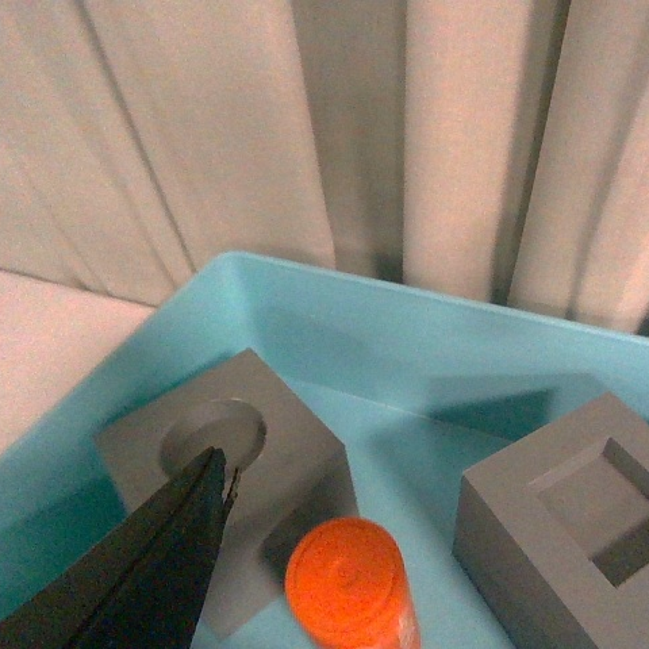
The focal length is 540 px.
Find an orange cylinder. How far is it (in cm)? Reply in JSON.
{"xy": [346, 582], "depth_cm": 20.6}
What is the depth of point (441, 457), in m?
0.344
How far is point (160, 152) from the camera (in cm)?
32.1
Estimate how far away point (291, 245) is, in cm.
34.9
